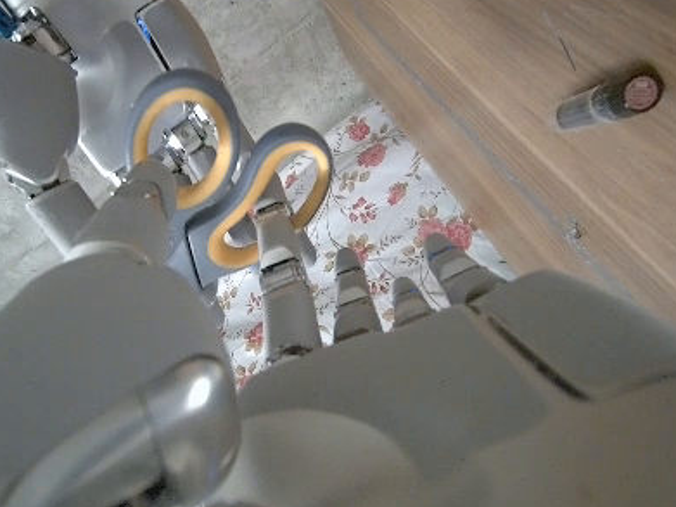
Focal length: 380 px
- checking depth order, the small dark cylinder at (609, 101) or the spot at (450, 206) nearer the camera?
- The small dark cylinder at (609, 101) is closer.
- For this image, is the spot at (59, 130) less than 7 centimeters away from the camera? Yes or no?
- No
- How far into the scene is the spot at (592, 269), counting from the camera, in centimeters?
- Somewhere near 39.6 centimeters.
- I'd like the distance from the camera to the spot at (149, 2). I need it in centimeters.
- I'd say 17.8 centimeters.
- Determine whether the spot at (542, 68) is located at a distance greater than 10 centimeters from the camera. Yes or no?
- Yes
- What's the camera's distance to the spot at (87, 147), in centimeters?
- About 19.3 centimeters.
